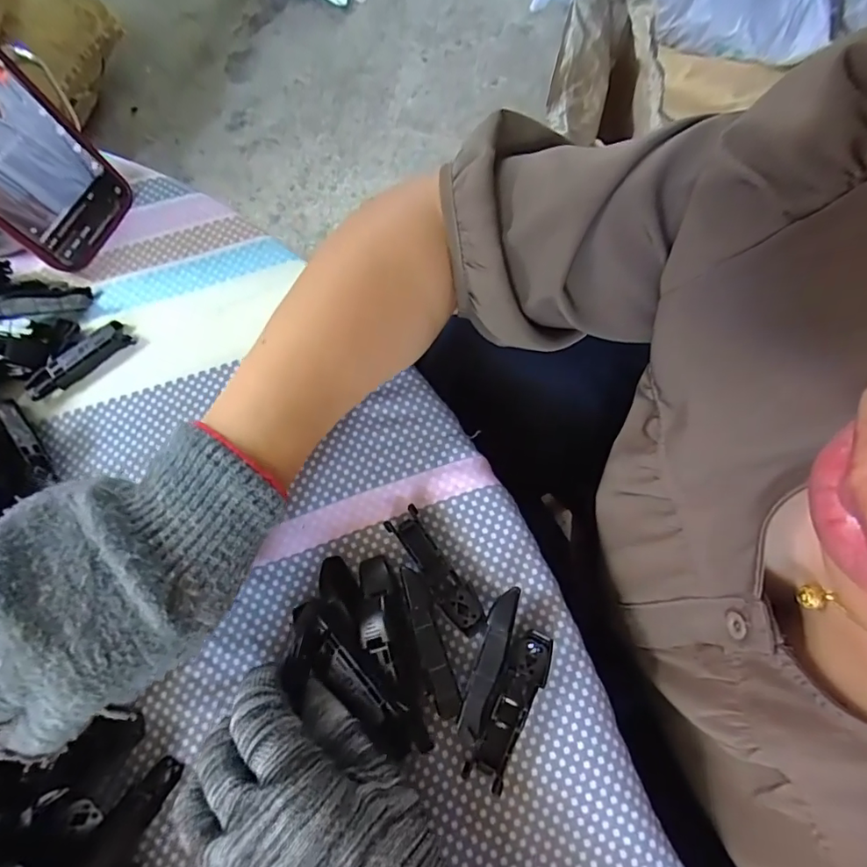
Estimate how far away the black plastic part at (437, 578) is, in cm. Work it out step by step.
Endpoints: (398, 516), (479, 632)
Physical span ≈ 7.1 cm
Span in pixels = √((479 − 398)² + (632 − 516)²) = 141 px
Focal length ≈ 520 px
Depth = focal length × physical span ÷ span in pixels = 520 × 7.1 ÷ 141 = 26.2 cm
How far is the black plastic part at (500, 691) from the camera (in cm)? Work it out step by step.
Endpoints: (518, 588), (464, 778)
Physical span ≈ 9.2 cm
Span in pixels = √((518 − 464)² + (778 − 588)²) = 198 px
Depth = focal length × physical span ÷ span in pixels = 520 × 9.2 ÷ 198 = 24.2 cm
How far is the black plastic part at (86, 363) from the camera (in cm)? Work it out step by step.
Endpoints: (30, 395), (126, 327)
Physical span ≈ 7.1 cm
Span in pixels = √((126 − 30)² + (395 − 327)²) = 118 px
Depth = focal length × physical span ÷ span in pixels = 520 × 7.1 ÷ 118 = 31.3 cm
